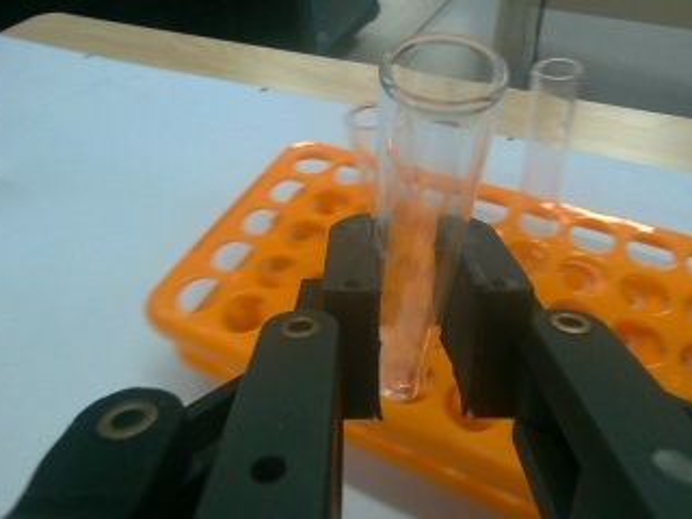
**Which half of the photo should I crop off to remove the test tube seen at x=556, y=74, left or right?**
Right

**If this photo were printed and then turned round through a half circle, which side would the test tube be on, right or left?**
Left

